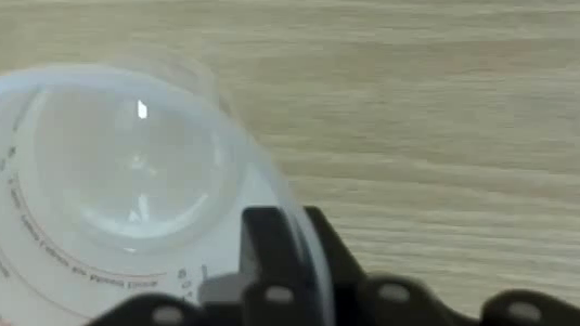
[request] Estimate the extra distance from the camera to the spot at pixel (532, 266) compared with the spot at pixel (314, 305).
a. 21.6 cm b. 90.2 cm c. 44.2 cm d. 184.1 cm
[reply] a.
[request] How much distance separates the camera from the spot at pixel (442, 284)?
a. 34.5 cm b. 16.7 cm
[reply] a.
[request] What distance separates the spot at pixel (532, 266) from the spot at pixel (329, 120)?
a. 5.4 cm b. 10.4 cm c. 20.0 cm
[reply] b.
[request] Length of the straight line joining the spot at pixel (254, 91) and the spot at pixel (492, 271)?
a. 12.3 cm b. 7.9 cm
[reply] a.
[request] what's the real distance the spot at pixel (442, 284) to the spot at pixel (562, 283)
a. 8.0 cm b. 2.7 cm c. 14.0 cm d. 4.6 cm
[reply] d.
